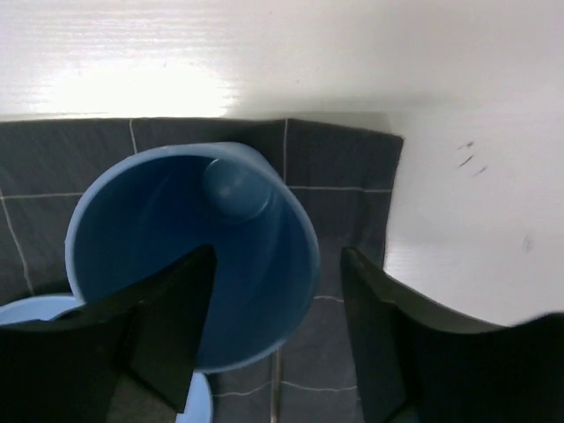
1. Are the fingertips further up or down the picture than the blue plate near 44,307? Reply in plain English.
In the picture, the fingertips appear further up.
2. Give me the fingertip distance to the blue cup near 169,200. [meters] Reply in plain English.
Distance from the fingertips to the blue cup near 169,200: 0.079m.
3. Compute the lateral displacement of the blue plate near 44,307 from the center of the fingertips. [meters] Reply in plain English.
Measured sideways from the fingers, the position of the blue plate near 44,307 is 0.173m to the left.
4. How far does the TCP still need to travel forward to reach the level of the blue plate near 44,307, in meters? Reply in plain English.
The forward distance from the fingertips along the tool axis to the blue plate near 44,307 is 0.022m.
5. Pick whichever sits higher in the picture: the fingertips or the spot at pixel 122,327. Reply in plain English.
The fingertips are higher in the picture.
